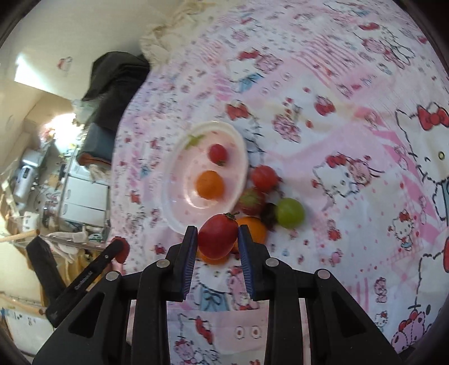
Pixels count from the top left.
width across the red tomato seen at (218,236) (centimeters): 2.7
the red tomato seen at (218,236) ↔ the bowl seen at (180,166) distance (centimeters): 25.3
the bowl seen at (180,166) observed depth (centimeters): 34.8
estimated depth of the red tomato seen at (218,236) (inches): 4.7
